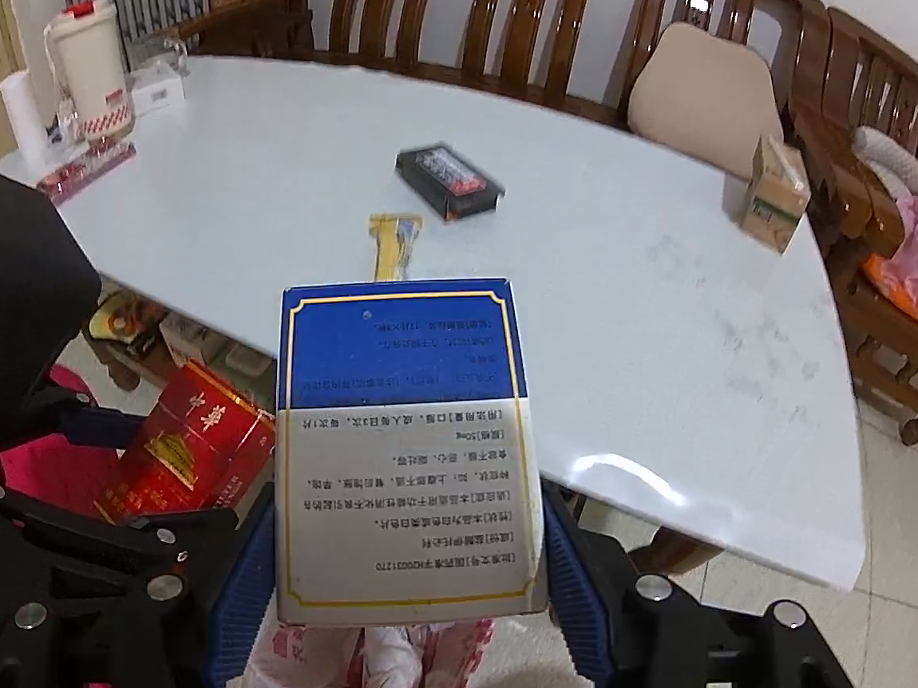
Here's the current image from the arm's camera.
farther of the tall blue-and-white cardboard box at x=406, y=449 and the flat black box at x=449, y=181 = flat black box
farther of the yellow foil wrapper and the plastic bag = plastic bag
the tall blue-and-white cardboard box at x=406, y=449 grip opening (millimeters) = 58
